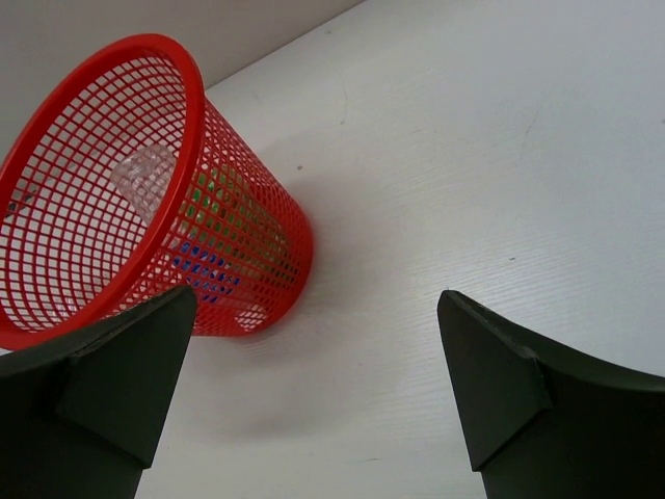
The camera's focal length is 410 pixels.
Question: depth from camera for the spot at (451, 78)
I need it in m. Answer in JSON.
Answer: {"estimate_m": 0.434}

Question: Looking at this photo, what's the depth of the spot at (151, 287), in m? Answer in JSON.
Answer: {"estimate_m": 0.265}

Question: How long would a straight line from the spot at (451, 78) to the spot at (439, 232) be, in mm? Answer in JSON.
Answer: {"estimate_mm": 177}

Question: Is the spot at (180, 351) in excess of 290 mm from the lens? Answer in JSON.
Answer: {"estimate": false}

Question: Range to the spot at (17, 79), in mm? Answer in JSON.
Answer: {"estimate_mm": 588}

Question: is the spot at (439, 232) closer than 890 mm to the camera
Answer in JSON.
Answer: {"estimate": true}

